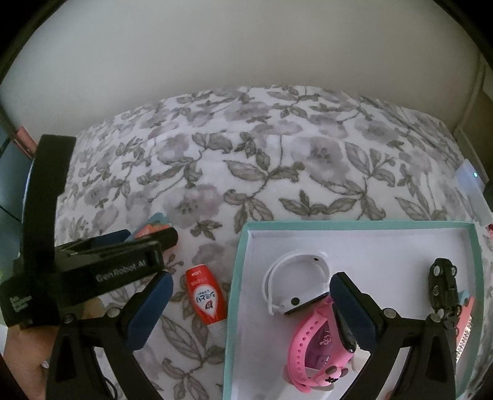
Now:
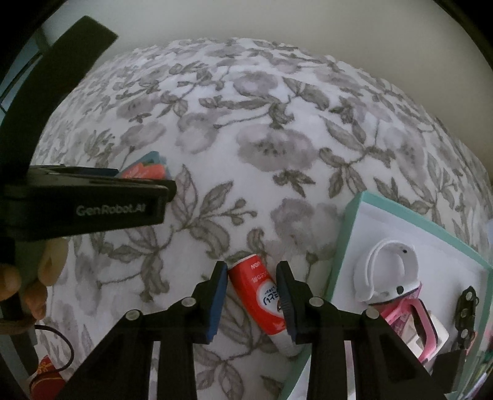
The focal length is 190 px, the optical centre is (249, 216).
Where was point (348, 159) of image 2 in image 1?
[251, 192]
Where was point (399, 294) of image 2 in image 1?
[295, 305]
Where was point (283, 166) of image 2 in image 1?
[196, 219]
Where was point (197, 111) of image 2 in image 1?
[137, 189]
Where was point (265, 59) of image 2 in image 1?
[184, 117]
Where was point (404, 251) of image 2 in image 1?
[316, 259]
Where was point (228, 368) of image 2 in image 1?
[191, 379]
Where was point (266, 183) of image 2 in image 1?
[186, 237]
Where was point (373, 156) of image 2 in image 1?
[277, 177]
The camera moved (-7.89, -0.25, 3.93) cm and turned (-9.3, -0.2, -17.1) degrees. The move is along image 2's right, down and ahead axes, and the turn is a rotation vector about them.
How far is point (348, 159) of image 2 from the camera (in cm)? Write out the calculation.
Match in image 1: (251, 192)
Lens distortion: too large to triangulate
Estimated depth ≈ 15.7 cm
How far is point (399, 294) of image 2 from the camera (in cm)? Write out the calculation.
Match in image 1: (295, 305)
Lens distortion: too large to triangulate
Estimated depth ≈ 8.4 cm
